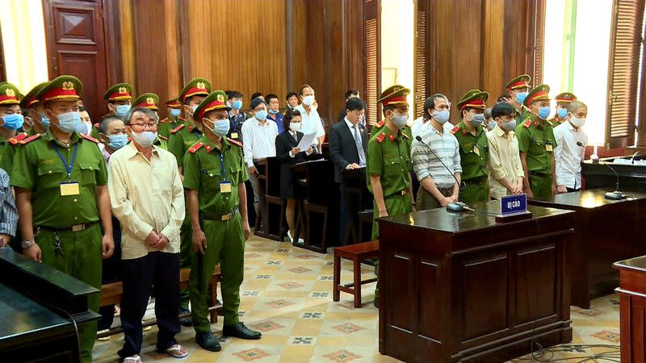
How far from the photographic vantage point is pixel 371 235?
620 centimetres

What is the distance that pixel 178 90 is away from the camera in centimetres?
888

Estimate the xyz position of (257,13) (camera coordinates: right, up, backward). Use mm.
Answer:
(-1005, 2572, -10078)

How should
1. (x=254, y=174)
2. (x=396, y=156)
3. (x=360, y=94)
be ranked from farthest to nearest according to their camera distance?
(x=360, y=94) > (x=254, y=174) > (x=396, y=156)

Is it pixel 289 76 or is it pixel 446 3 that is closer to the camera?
pixel 446 3

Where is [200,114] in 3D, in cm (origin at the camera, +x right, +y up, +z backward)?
(-74, 41, -401)

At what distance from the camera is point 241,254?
4.05 meters

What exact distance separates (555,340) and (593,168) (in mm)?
2483

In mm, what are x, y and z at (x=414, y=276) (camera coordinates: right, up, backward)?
(502, -520, -3617)

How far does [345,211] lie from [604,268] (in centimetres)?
232

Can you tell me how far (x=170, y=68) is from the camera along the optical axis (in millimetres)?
8758

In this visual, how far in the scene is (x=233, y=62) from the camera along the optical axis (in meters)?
9.91

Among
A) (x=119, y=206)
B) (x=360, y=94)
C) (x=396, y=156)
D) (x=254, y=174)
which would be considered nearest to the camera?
(x=119, y=206)

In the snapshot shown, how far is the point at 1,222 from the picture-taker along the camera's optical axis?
3.17 meters

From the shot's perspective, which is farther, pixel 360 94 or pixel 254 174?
pixel 360 94

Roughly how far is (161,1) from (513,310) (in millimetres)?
6601

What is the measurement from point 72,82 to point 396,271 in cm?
204

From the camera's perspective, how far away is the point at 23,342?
6.43ft

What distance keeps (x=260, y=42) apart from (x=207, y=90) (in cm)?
512

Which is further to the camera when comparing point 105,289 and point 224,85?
point 224,85

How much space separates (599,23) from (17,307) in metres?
7.88

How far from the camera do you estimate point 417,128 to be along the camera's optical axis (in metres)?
7.33

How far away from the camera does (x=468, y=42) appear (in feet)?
28.2
